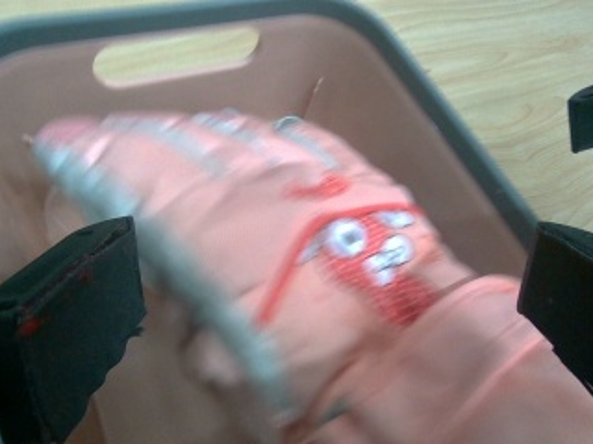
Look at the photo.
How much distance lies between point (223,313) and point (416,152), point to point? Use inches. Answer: 5.5 in
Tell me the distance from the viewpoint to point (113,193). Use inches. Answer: 4.7 in
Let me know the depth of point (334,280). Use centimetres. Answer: 11.5 cm
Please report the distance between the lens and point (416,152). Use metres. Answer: 0.206 m
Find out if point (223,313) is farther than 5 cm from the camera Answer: Yep
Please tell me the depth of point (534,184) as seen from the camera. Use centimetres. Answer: 30.3 cm
